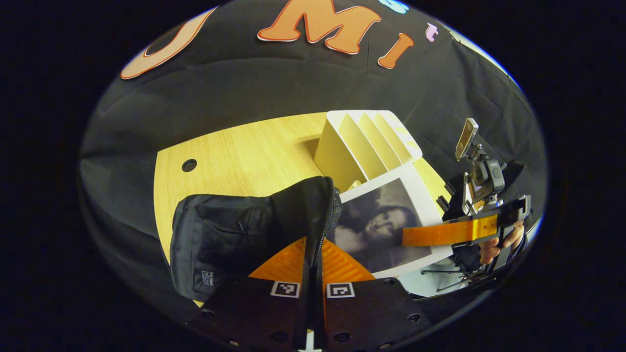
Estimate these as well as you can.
Q: Camera-to-black schoolbag located at (230, 234) range? Tell me briefly.
A: Somewhere near 259 mm.
Q: how far past the bookshelf located at (367, 142) is the wooden table located at (244, 156), depth-wise
Answer in a sentence.
A: The gap is 66 mm.
Q: Quick one: pixel (412, 109) or pixel (335, 160), which is farther out from the camera? Tell me briefly.
A: Pixel (412, 109).
Q: In this picture, how far from the camera is pixel (225, 83)? Tell me briefly.
A: Estimated at 320 mm.
Q: Camera-to-pixel (344, 133) range? Tell me briefly.
A: Looks like 437 mm.
Q: which of pixel (279, 273) and pixel (197, 113) does the camera see from farther away
Answer in a sentence.
A: I think pixel (197, 113).
Q: Distance of pixel (279, 273) relative to the bookshelf located at (367, 142)? Answer in a sentence.
A: The distance is about 387 mm.
